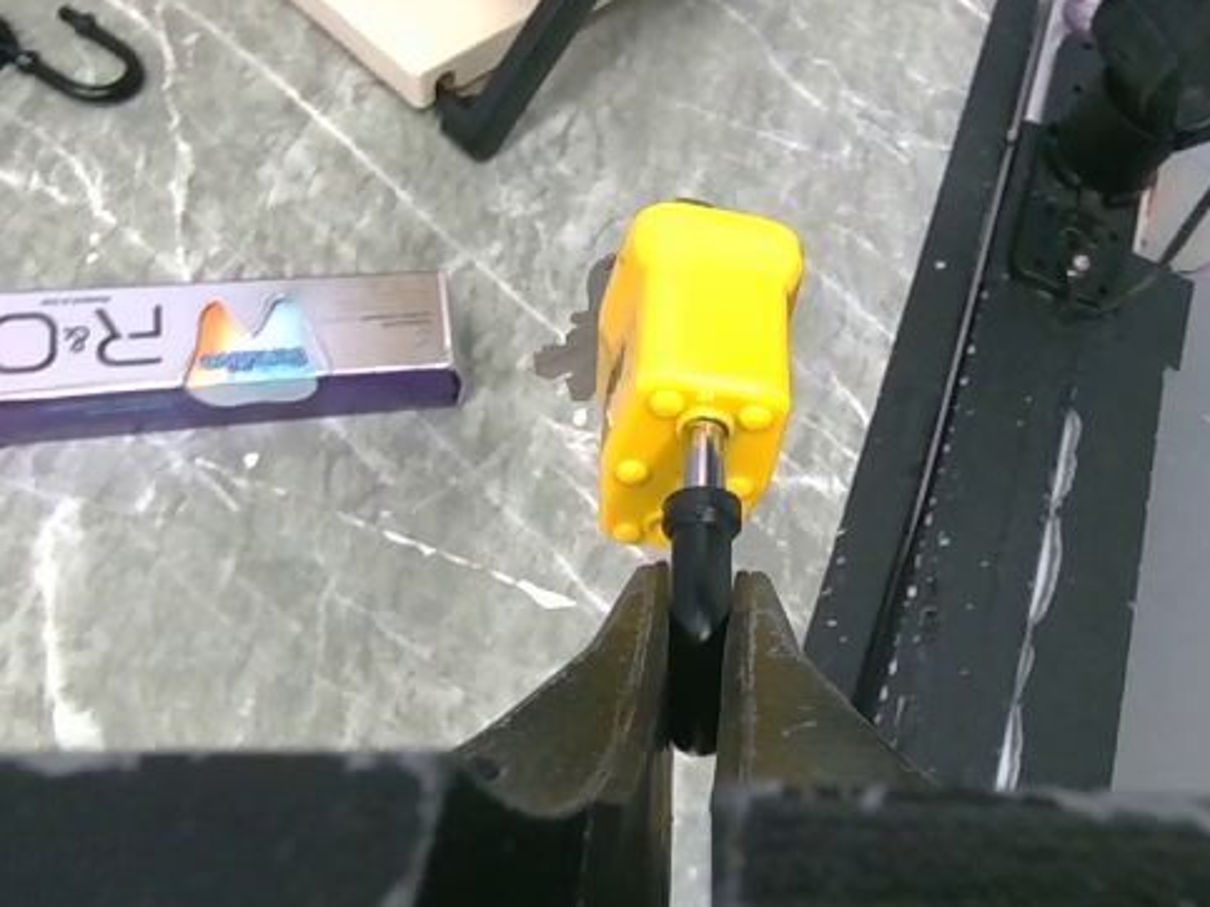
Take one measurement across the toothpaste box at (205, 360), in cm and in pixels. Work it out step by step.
True size ≈ 5.8 cm
Edges: (201, 284), (209, 424)
Size in pixels = √((209 − 201)² + (424 − 284)²) = 140 px
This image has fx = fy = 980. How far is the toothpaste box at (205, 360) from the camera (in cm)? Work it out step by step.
Depth = focal length × true size / size in pixels = 980 × 5.8 / 140 = 40.6 cm
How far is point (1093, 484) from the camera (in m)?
0.513
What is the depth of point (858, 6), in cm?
60.3
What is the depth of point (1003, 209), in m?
0.569
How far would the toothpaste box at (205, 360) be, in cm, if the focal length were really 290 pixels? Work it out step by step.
Depth = focal length × true size / size in pixels = 290 × 5.8 / 140 = 12.0 cm
